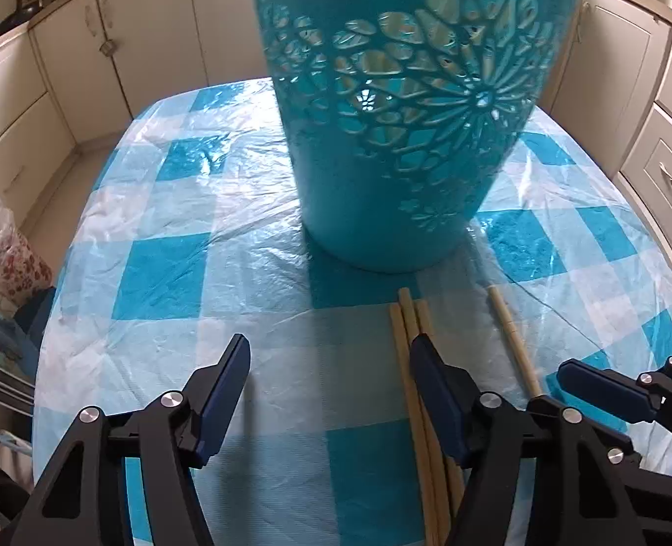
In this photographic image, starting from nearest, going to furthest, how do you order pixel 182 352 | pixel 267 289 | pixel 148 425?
pixel 148 425 < pixel 182 352 < pixel 267 289

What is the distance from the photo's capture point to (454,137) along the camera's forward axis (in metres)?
0.080

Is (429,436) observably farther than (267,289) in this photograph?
No

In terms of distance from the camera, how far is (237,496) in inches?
3.47

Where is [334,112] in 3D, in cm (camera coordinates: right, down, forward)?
(0.0, -4.8, 8.2)

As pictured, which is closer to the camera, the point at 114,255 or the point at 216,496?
the point at 216,496

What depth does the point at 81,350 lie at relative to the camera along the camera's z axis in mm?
112

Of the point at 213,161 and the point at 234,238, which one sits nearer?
the point at 234,238

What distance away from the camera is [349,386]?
11.7 centimetres

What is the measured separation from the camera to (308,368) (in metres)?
0.121

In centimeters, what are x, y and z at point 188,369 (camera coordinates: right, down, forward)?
(-6.4, 4.2, 11.6)

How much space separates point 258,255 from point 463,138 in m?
0.111

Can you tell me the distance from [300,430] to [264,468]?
21mm

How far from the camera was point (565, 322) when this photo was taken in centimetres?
13.2

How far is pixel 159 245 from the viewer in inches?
5.98

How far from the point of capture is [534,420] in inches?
2.98

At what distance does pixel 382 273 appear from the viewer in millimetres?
148

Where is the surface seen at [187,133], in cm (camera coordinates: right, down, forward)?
(-12.8, -12.0, 21.9)

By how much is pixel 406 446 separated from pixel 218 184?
181 millimetres

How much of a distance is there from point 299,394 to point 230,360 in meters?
0.033

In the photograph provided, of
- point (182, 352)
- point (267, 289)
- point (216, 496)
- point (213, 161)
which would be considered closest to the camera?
point (216, 496)

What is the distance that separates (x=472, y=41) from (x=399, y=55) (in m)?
0.019

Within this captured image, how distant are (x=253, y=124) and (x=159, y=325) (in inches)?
7.18
